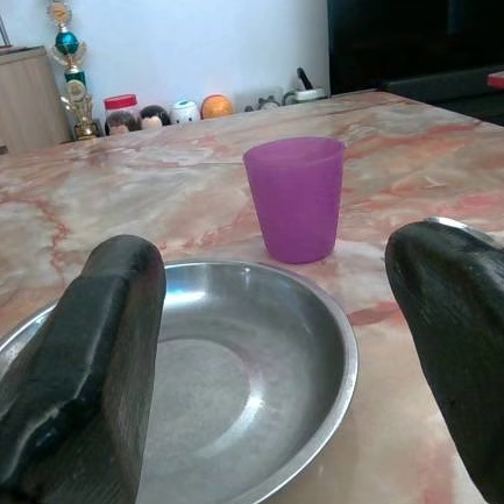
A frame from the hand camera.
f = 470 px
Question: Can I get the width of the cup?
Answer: 6.1 cm

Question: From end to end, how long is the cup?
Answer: 9.5 cm

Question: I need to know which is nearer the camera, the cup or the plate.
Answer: The plate

